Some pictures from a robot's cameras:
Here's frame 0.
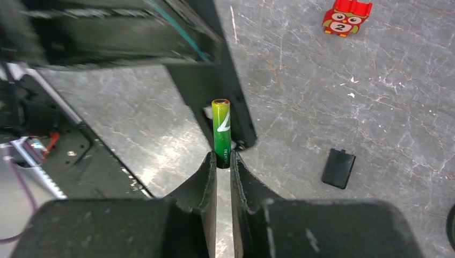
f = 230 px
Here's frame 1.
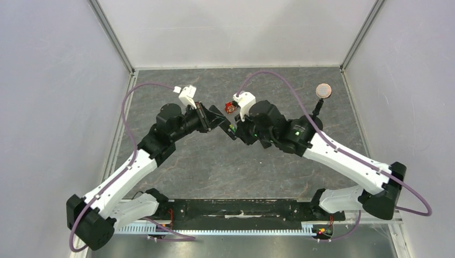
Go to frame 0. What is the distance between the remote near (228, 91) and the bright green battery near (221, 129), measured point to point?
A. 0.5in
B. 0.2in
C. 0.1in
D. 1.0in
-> D.
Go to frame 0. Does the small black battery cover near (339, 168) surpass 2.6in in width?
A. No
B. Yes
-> A.
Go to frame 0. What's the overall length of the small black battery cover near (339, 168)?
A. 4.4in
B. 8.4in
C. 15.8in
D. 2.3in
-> D.
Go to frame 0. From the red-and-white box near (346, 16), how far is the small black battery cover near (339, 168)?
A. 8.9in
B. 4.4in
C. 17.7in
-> A.
